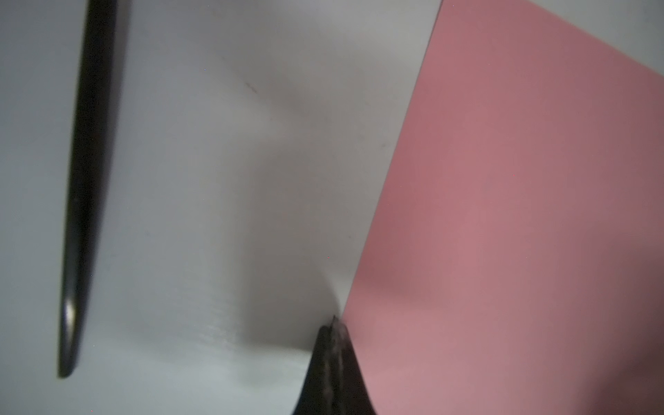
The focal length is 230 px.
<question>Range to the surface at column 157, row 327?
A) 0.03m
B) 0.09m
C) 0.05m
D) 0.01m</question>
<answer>B) 0.09m</answer>
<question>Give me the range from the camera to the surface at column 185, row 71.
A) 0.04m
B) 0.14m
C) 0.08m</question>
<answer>C) 0.08m</answer>
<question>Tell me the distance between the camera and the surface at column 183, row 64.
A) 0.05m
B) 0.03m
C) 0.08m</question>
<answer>C) 0.08m</answer>
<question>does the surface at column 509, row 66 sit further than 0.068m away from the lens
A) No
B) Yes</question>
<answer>B) Yes</answer>
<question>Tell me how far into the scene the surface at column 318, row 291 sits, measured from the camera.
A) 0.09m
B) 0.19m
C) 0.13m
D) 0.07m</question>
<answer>A) 0.09m</answer>
